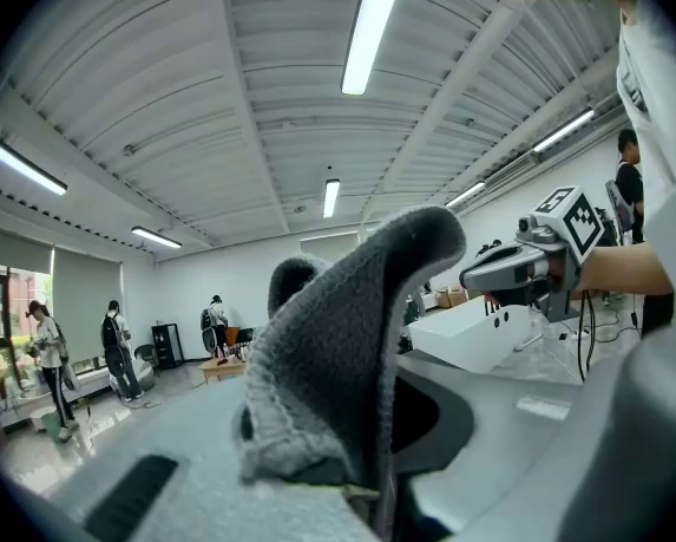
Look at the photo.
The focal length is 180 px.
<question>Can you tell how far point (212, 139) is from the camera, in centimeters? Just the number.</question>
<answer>140.7</answer>
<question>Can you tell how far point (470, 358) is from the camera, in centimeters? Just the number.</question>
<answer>134.4</answer>
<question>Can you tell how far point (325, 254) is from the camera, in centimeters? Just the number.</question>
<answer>452.9</answer>
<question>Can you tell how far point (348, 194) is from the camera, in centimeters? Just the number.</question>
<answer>330.2</answer>
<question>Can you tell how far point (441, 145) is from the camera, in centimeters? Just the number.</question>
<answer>211.8</answer>
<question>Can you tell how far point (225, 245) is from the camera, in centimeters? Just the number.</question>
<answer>393.2</answer>
